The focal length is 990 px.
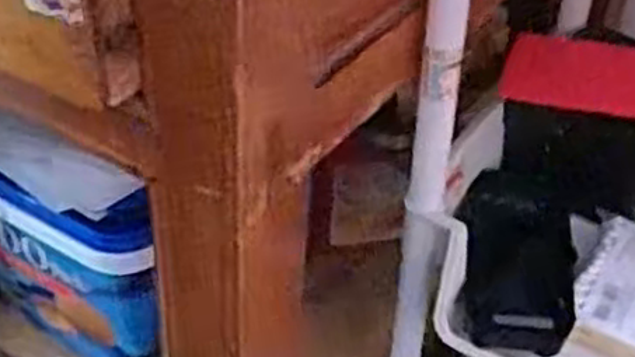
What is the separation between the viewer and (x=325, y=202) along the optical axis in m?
0.705

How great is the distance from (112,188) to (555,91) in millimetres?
239

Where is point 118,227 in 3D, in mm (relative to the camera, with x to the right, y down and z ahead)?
(-105, 26, 530)

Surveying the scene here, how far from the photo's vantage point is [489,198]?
53.4 centimetres

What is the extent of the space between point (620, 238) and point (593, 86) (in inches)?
3.20

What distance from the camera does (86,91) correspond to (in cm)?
32.7

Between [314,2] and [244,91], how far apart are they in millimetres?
45

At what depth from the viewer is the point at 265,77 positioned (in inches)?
12.78

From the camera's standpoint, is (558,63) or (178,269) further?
(558,63)

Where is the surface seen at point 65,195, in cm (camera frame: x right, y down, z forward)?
(-13.6, 0.9, 54.4)

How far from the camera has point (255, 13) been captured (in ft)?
0.999

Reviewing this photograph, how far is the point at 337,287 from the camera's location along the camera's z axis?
71.1 cm

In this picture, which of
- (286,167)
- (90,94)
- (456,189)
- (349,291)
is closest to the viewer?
(90,94)

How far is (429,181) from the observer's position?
450mm

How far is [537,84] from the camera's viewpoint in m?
0.504

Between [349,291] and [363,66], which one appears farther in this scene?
[349,291]

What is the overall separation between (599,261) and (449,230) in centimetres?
8.1

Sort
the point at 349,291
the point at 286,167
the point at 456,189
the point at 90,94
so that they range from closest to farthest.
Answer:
the point at 90,94 < the point at 286,167 < the point at 456,189 < the point at 349,291

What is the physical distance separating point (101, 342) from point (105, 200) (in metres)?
0.105

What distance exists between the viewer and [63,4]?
30.9 centimetres

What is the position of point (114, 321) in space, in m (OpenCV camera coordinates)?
(-0.115, 0.081, 0.571)

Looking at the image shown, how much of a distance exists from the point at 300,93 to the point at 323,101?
0.056ft
